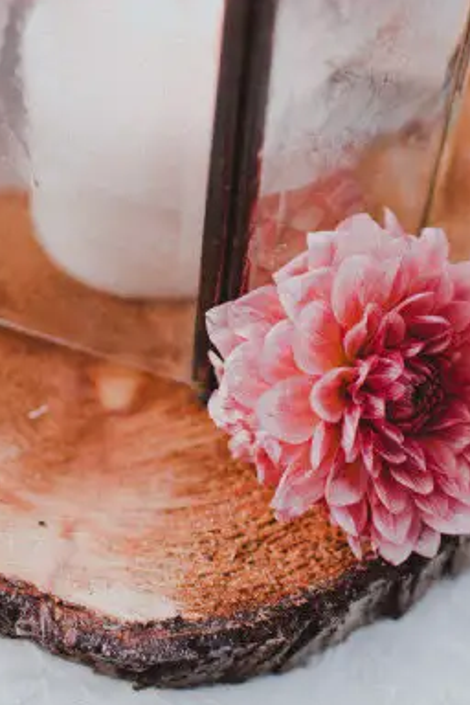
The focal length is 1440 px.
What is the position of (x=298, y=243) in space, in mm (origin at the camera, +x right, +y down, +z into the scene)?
(25, -43, 559)

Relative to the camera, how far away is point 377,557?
550 millimetres

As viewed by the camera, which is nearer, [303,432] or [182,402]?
[303,432]

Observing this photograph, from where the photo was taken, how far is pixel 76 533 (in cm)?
55

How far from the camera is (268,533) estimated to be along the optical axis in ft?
1.84

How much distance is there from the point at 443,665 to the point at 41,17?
0.29 meters

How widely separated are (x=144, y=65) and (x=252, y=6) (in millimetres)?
61

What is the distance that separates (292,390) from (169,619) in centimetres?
10

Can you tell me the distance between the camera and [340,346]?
50 centimetres

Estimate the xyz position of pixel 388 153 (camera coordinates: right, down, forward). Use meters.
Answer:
(0.06, -0.08, 0.56)

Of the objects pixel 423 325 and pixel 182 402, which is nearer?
pixel 423 325

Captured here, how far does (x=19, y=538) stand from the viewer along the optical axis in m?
0.55

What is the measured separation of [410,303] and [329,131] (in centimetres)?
7

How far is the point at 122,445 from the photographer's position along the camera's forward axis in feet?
1.93

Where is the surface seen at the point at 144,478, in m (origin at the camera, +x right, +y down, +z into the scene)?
(-0.04, 0.05, 0.58)

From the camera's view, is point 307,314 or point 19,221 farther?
point 19,221

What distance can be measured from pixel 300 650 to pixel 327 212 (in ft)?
0.54

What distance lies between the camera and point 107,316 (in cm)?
60

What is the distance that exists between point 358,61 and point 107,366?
18 centimetres

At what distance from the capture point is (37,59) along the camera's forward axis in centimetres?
50

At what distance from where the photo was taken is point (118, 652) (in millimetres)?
529
